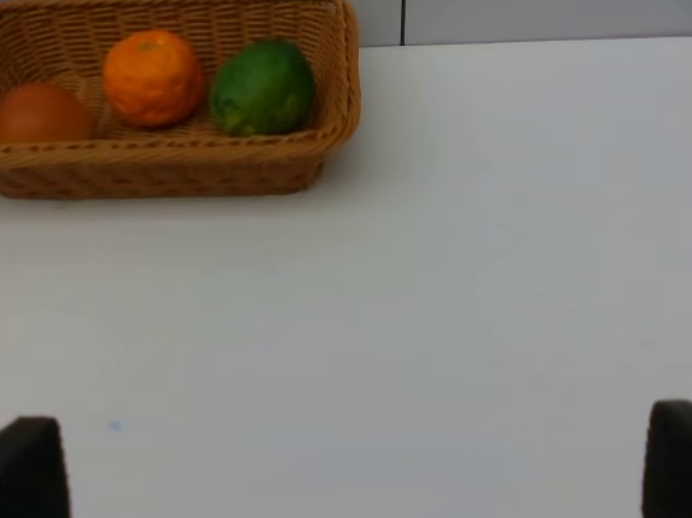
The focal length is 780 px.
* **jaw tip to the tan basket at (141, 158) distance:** 390 millimetres
